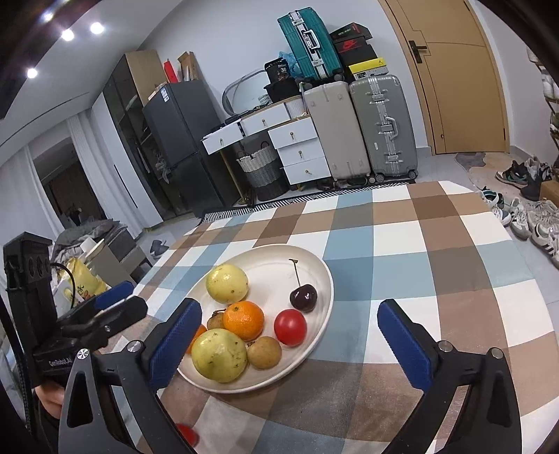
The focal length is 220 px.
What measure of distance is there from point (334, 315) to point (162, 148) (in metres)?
2.841

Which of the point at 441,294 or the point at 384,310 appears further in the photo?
the point at 441,294

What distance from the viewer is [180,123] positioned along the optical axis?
1860 mm

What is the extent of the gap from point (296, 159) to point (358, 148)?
22.39 inches

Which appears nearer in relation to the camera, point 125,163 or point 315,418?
point 315,418

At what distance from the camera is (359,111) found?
53.58 inches

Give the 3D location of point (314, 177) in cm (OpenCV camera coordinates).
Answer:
(22.5, -59.3, 192.0)

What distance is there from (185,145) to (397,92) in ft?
7.057

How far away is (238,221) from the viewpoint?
566 millimetres

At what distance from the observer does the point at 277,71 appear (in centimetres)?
140.8

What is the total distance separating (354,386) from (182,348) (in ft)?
0.512

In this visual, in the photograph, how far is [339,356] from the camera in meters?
0.189

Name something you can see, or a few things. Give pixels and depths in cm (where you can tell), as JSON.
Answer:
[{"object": "red tomato", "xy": [290, 327], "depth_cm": 20.1}, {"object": "red fruit", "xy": [187, 435]}]

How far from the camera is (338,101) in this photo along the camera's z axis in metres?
1.377

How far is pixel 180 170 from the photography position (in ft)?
7.562

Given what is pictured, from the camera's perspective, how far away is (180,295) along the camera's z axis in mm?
380

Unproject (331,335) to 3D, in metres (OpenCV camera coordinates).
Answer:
(0.045, 0.102, 0.213)

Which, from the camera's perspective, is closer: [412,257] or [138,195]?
[412,257]
